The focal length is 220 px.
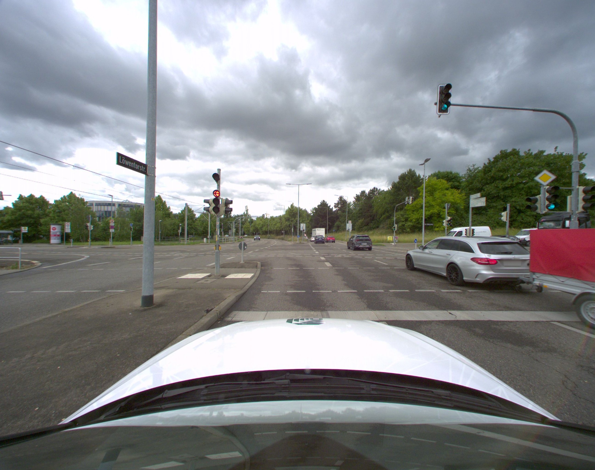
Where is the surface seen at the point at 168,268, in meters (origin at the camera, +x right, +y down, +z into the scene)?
(-6.16, 1.59, 10.33)

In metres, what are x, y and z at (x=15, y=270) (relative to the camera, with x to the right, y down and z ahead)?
(-13.21, 1.66, 10.25)

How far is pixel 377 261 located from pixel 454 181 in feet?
193

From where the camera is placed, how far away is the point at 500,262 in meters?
5.33

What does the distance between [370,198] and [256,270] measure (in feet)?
219

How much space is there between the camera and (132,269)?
32.9 feet

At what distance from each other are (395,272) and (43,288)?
1171cm

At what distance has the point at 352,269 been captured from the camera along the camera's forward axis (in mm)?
9546

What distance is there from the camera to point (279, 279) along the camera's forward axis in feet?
24.7

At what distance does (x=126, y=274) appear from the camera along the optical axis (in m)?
8.80

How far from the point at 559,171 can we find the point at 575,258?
55.9 metres

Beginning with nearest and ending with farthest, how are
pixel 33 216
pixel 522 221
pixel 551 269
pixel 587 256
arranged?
pixel 587 256 → pixel 551 269 → pixel 522 221 → pixel 33 216

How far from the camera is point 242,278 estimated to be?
7675 mm

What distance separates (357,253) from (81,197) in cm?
5772

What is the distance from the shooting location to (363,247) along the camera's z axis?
21.6m

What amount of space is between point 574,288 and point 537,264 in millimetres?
1394

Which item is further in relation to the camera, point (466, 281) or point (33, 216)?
point (33, 216)

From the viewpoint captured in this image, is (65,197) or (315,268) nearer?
(315,268)

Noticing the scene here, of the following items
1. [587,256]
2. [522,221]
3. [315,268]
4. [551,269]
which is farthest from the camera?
[522,221]

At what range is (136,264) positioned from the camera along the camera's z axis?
12.0m

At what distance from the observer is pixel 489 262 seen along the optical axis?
551 cm

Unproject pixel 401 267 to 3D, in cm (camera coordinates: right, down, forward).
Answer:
(452, 152, 1010)

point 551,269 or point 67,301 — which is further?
point 67,301
